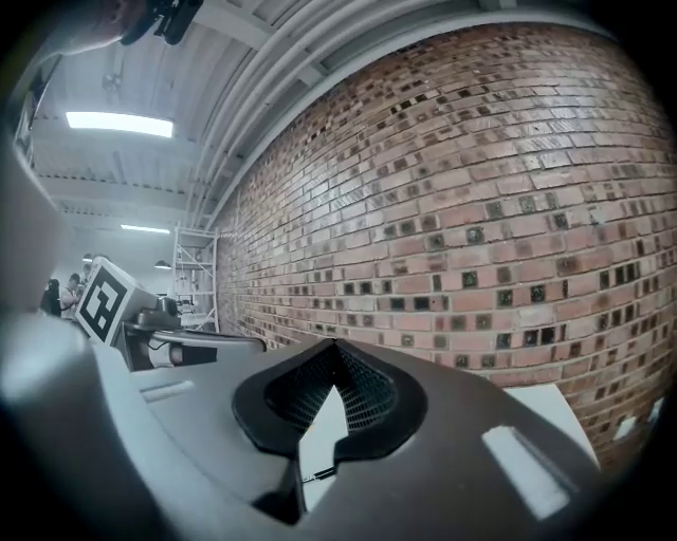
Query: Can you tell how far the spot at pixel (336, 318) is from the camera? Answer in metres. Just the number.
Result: 0.641
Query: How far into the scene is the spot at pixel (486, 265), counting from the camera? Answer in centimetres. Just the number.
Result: 33.8
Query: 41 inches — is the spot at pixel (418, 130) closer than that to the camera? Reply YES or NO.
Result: YES
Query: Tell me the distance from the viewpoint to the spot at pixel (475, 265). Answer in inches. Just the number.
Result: 14.0
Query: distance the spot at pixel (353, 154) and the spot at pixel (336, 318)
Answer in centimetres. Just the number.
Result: 71.8
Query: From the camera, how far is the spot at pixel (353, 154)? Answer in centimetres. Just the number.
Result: 62.8
